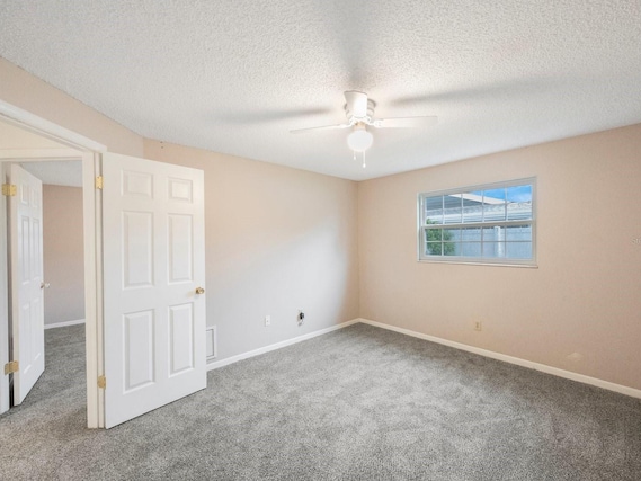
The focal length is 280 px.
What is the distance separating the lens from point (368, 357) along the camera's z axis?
323cm

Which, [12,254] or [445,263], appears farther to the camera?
[445,263]

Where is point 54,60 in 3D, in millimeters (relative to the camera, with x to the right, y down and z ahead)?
(-1390, -942, 1448)

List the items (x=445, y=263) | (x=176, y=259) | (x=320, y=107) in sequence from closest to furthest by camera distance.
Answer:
(x=320, y=107) < (x=176, y=259) < (x=445, y=263)

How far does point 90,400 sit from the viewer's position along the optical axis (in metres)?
1.99

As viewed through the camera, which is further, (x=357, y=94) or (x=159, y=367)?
(x=159, y=367)

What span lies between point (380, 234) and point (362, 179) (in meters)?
0.91

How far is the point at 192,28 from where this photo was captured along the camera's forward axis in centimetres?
124

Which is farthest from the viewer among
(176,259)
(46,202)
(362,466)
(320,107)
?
(46,202)

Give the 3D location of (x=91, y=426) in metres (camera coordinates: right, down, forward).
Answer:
(-1.64, 1.33, 1.99)

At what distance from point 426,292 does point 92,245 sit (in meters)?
3.58

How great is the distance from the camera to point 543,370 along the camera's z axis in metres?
2.87

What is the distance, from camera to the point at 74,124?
1853 millimetres

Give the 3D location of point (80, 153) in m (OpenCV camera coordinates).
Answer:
(-1.81, -0.65, 2.09)

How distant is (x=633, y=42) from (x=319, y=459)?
274 centimetres

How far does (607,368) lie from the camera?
8.36 ft

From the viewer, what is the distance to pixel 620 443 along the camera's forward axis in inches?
74.0

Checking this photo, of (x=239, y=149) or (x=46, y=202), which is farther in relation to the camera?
(x=46, y=202)

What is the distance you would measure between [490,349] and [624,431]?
1267mm

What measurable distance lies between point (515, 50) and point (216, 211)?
2699mm

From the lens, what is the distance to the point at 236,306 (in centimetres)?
317

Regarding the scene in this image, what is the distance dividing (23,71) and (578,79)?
315cm

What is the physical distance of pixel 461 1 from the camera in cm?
113
